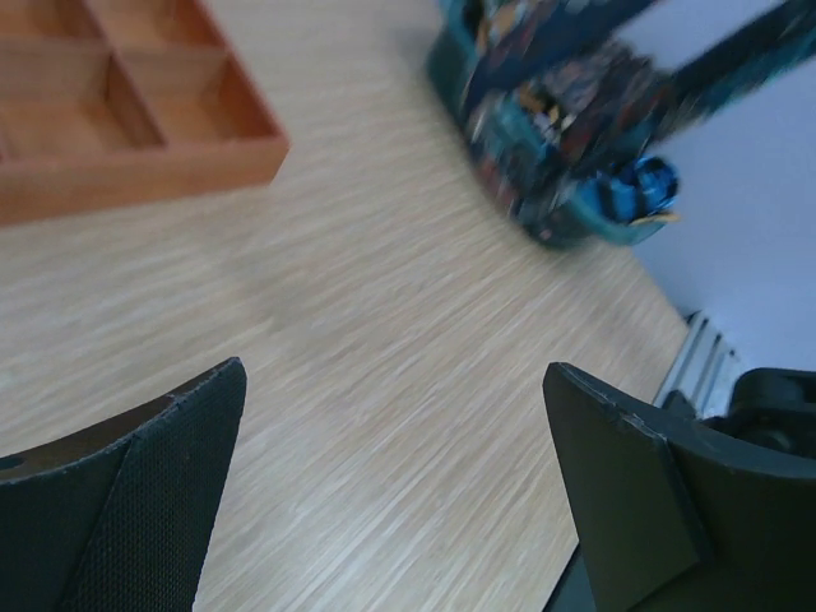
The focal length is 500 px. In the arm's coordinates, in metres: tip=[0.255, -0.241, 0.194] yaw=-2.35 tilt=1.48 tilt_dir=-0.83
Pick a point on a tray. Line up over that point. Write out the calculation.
Tray: pixel (131, 105)
Spot straight below the gripper: (233, 498)
Error right in the image ~ -0.120 m
Error up in the image ~ 0.226 m
Image right, in the arm's axes = (cos(yaw), sin(yaw)) = (cos(-2.35), sin(-2.35)) = (-0.703, -0.711)
Image up, in the arm's axes = (-sin(yaw), cos(yaw)) = (0.711, -0.703)
Move = error right * image right + error up * image up = -0.120 * (-0.703, -0.711) + 0.226 * (0.711, -0.703) = (0.245, -0.074) m
Goal = tip + move = (0.255, -0.241) + (0.245, -0.074) = (0.500, -0.315) m
Length of the move = sqrt(0.245**2 + (-0.074)**2) = 0.256 m
Lined up already (within 0.02 m)? 0.256 >= 0.02, so no
